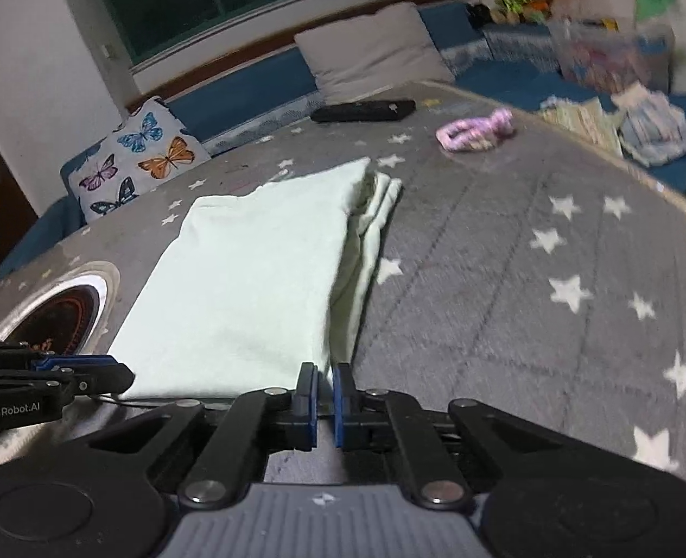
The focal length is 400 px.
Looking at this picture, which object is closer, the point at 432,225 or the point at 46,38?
the point at 432,225

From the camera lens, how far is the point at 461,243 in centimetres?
24.1

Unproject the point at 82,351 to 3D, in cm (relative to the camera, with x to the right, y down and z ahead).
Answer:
(-23.3, 6.6, 30.3)

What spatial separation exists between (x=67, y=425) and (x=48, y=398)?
0.335ft

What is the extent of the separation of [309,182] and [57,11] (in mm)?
2174

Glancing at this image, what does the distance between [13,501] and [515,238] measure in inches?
9.90

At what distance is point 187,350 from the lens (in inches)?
8.54

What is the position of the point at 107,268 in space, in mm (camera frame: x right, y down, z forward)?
(-272, -12, 409)

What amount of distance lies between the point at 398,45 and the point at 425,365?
1.79 m

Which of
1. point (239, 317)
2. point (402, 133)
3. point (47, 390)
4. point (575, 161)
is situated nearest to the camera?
point (47, 390)

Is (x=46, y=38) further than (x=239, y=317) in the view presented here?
Yes

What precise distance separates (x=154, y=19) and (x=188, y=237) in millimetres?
2645

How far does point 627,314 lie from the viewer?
15.9 centimetres

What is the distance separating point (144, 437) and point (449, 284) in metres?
0.18

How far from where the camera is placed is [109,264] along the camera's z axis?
41.6cm

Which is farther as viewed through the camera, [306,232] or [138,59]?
[138,59]

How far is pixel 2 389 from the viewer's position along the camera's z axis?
0.441ft

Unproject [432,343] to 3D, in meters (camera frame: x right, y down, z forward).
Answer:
(0.043, 0.031, 0.190)

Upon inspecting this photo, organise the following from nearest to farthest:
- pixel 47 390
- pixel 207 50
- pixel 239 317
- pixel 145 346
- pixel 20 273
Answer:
1. pixel 47 390
2. pixel 239 317
3. pixel 145 346
4. pixel 20 273
5. pixel 207 50

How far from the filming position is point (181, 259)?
0.31m

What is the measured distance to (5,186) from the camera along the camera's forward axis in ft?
5.75

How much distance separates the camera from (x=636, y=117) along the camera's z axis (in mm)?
761

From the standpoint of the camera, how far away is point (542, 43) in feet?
4.19
